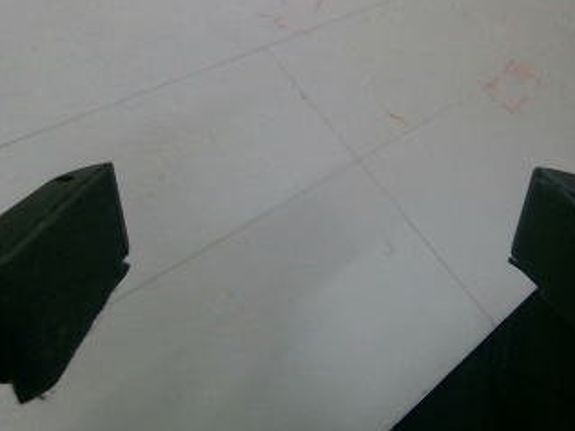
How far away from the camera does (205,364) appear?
0.160 m

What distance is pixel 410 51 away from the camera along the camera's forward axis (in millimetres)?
259

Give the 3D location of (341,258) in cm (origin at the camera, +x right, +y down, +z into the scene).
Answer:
(2.6, 2.1, 19.0)

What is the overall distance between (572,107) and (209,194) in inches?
9.93

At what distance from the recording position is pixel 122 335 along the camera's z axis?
0.160 meters

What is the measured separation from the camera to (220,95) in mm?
219

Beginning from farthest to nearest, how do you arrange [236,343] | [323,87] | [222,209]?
[323,87]
[222,209]
[236,343]

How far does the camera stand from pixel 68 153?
0.190 m

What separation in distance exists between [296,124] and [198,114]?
0.053 metres

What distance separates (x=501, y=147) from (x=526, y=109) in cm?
4.3

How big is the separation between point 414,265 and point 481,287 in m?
0.037

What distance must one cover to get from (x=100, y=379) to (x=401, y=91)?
0.722ft

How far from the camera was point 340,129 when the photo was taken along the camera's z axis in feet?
0.730

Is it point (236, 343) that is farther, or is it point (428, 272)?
point (428, 272)

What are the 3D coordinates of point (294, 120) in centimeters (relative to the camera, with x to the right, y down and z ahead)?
(0.4, -5.3, 22.0)

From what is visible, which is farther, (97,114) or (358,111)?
(358,111)

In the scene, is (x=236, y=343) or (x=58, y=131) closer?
(x=236, y=343)

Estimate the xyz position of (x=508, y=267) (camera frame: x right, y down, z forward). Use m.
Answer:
(0.116, 0.027, 0.203)

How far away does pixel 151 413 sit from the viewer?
0.492 ft

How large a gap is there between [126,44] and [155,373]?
178 millimetres

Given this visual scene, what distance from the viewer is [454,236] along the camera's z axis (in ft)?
0.675

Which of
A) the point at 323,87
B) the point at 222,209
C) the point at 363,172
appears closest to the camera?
the point at 222,209

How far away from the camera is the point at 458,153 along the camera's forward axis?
0.230 meters
